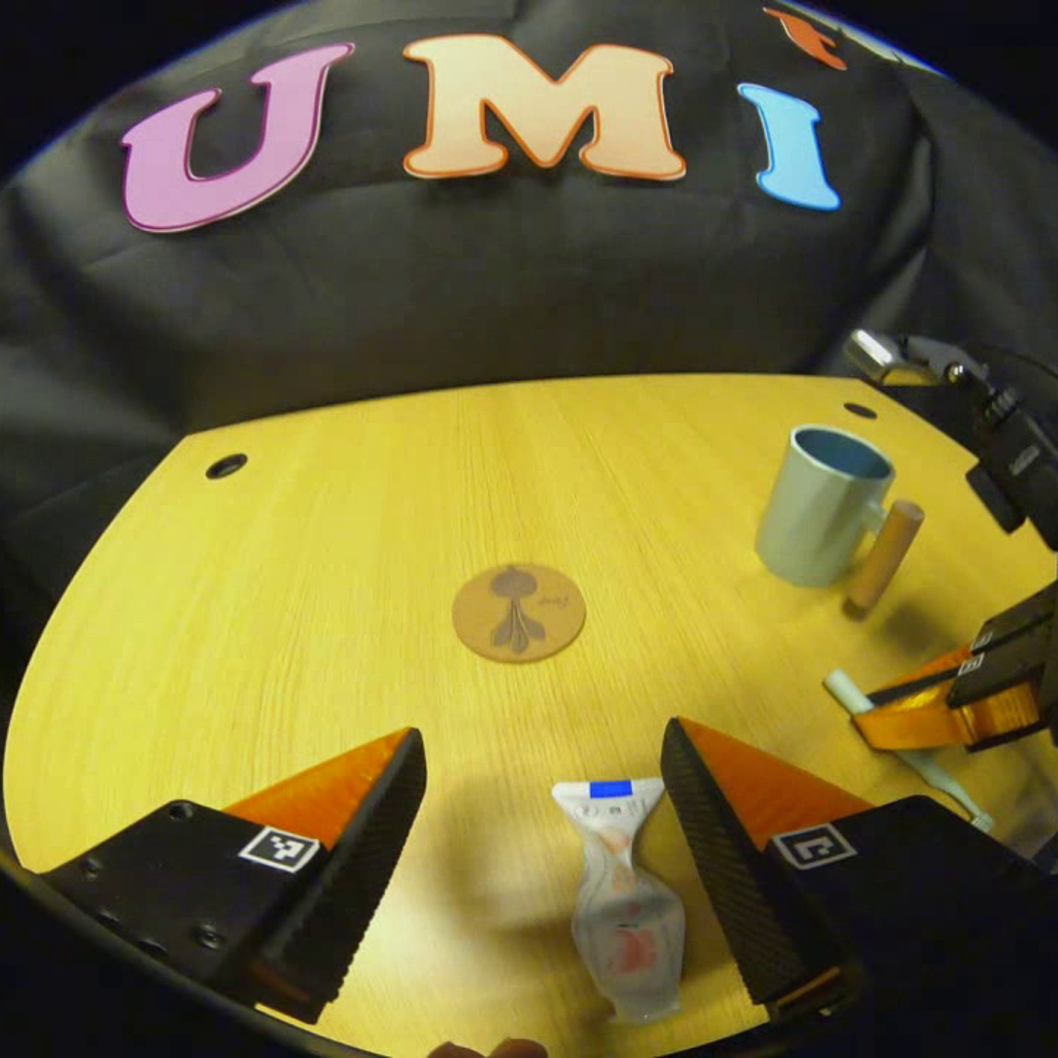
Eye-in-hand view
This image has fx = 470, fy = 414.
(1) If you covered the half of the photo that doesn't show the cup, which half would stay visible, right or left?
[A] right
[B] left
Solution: A
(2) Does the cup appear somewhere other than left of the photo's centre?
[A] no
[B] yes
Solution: B
